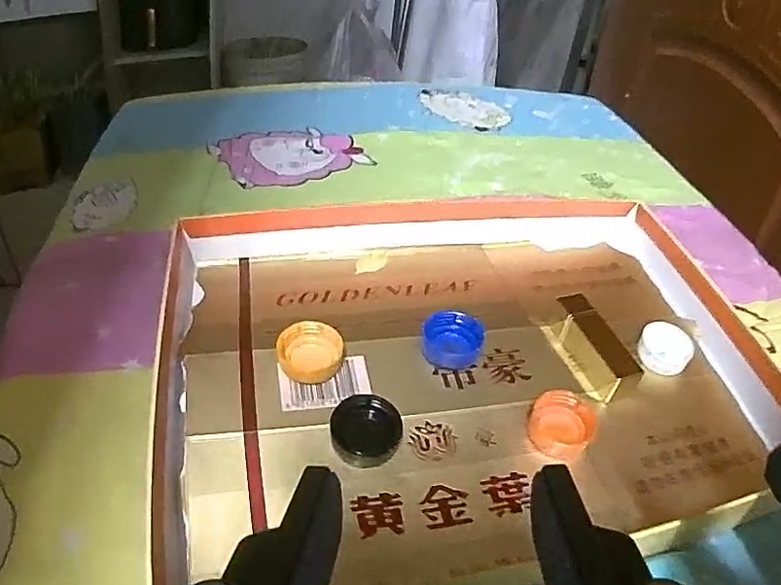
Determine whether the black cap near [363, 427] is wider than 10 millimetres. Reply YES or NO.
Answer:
YES.
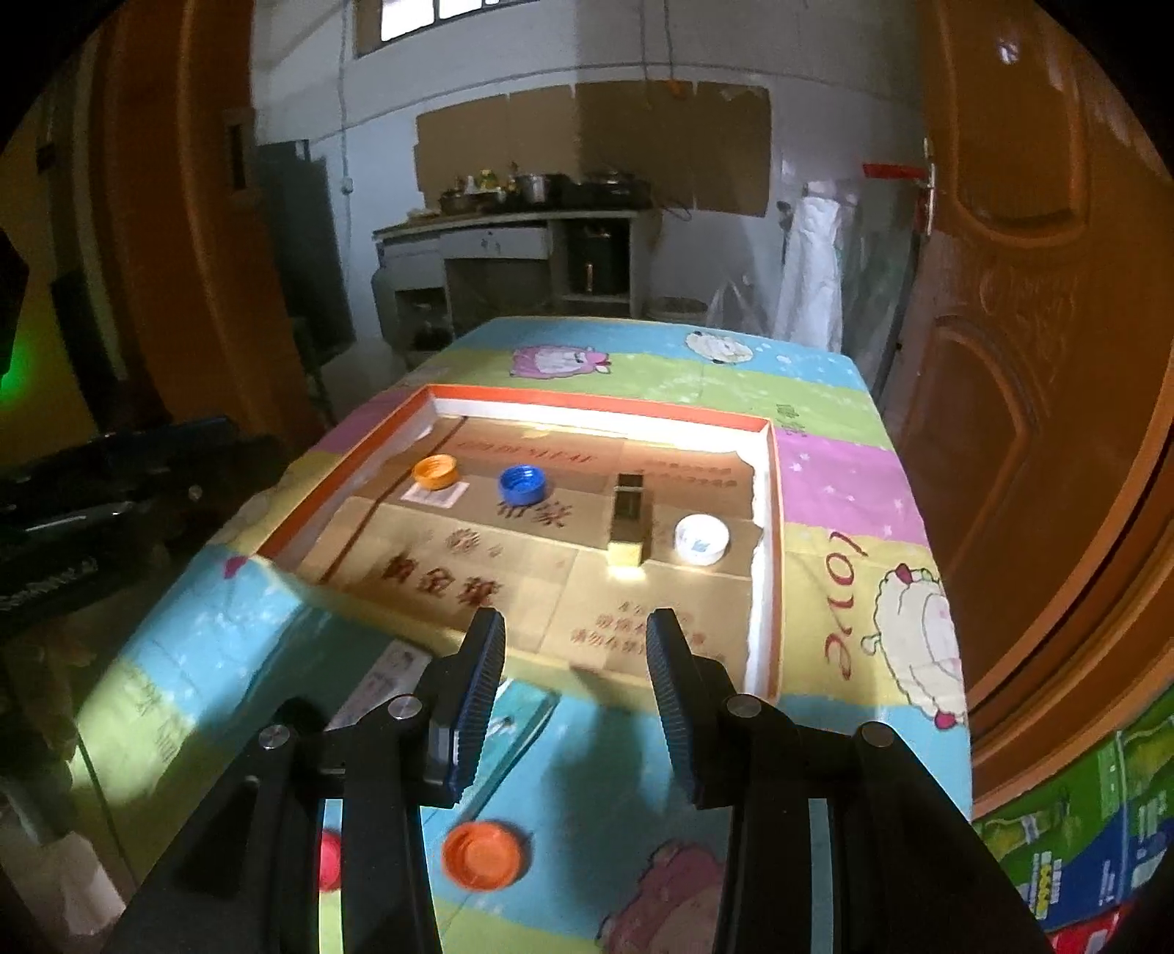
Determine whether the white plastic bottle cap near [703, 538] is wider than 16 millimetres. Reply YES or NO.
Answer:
YES.
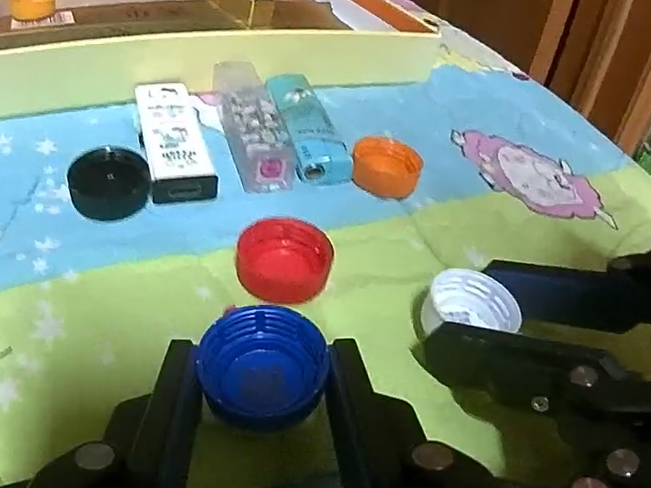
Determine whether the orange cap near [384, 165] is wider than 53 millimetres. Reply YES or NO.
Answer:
NO.
